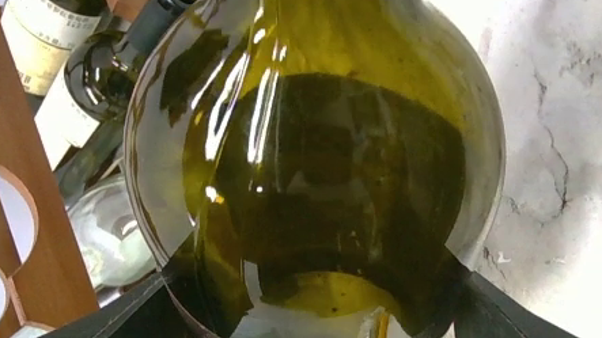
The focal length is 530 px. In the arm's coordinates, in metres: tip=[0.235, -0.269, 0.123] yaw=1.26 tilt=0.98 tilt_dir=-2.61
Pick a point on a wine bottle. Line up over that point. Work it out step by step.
Wine bottle: at (83, 111)
Going straight down, the gripper lands at: (524, 210)
Offset right in the picture ~ -0.313 m
Offset up in the picture ~ 0.022 m
Picture right, in the arm's axes = (cos(yaw), sin(yaw)) = (cos(1.26), sin(1.26)) = (0.306, 0.952)
Picture up, in the arm's axes = (-sin(yaw), cos(yaw)) = (-0.952, 0.306)
Move = offset right * picture right + offset up * picture up = -0.313 * (0.306, 0.952) + 0.022 * (-0.952, 0.306) = (-0.117, -0.291) m
New position = tip + move = (0.235, -0.269) + (-0.117, -0.291) = (0.118, -0.560) m
Distance to move = sqrt((-0.117)**2 + (-0.291)**2) = 0.314 m
Lined up before the move (within 0.02 m)? 0.314 >= 0.02, so no
